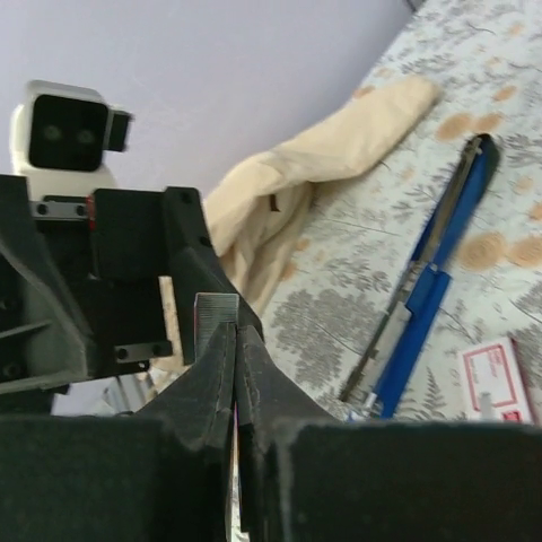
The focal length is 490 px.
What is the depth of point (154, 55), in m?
0.658
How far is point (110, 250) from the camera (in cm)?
24.4
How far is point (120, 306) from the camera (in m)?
0.245
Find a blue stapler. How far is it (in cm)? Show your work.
Pixel: (376, 384)
Endpoints: (405, 269), (447, 290)
Span in pixels = √((447 - 405)² + (290 - 269)²) = 47 px
Actual span ≈ 3.7 cm
Distance = focal length × actual span / span in pixels = 490 × 3.7 / 47 = 38.6 cm
